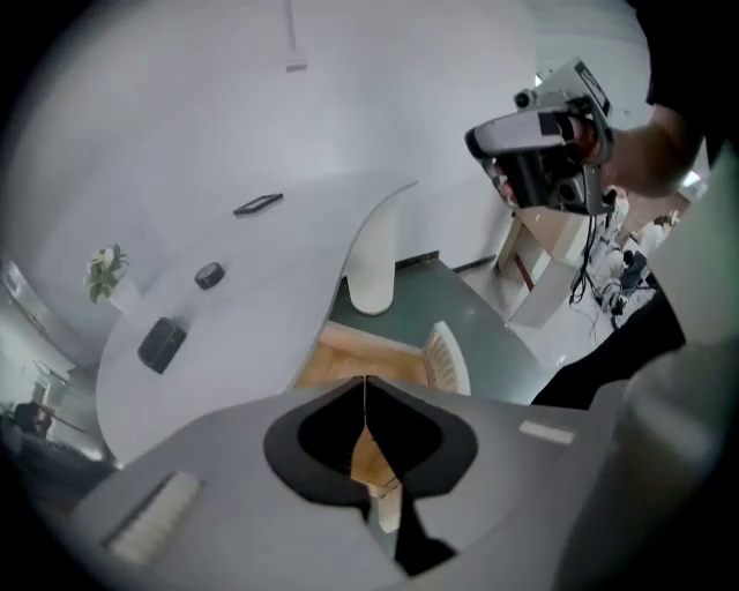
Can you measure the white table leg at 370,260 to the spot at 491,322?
approximately 91.2 centimetres

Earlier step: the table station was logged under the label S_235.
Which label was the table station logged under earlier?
S_235

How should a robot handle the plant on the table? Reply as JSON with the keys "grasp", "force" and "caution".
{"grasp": "hold the white pot, not the leaves", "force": "gentle", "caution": "keep it upright and avoid crushing the leaves"}

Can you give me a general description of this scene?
A wrist-style fisheye view shows a pale, curved table against a light wall, with a few small dark items and a plant on it. A person in dark clothing on the right is holding a grey and black device. Behind them is a cluttered area with cables and a pale floor.

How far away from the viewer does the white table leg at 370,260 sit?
approximately 85.7 centimetres

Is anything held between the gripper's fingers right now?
No, nothing is held.

